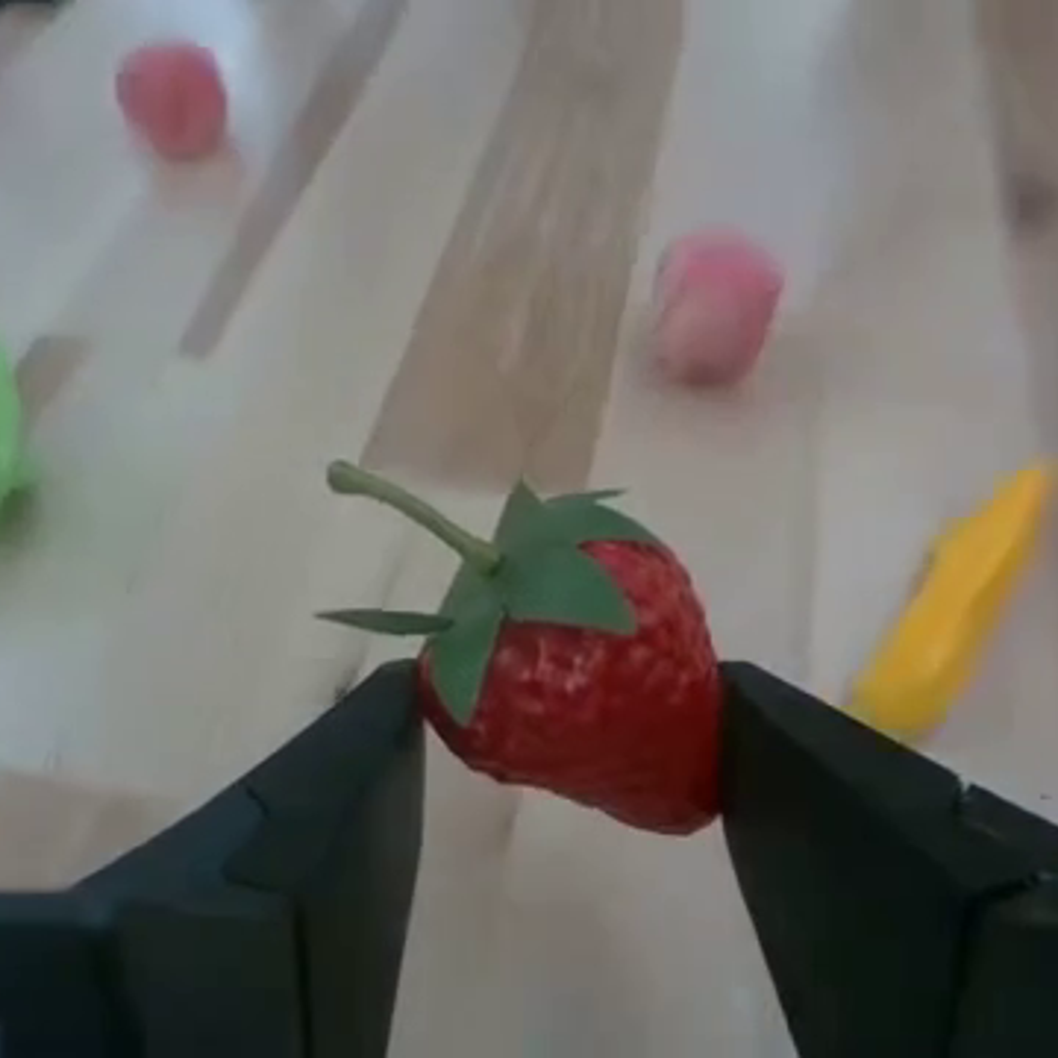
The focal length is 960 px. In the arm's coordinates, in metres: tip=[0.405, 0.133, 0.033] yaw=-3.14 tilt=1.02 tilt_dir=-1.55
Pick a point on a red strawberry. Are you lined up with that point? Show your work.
Red strawberry: at (571, 674)
Spot straight below the gripper: (569, 702)
Offset right in the image ≈ -0.001 m
Offset up in the image ≈ -0.005 m, ignoring height (the point only appears above the landing spot because of the viewpoint)
Image right, in the arm's axes = (cos(yaw), sin(yaw)) = (cos(-3.14), sin(-3.14)) = (-1.000, -0.002)
Image up, in the arm's axes = (-sin(yaw), cos(yaw)) = (0.002, -1.000)
Move = offset right * image right + offset up * image up = -0.001 * (-1.000, -0.002) + (-0.005) * (0.002, -1.000) = (0.001, 0.005) m
Target = tip + move = (0.405, 0.133) + (0.001, 0.005) = (0.406, 0.138) m
Length of the move = sqrt(0.001^2 + 0.005^2) = 0.005 m
Lined up (within 0.02 m)? 0.005 < 0.02, so yes
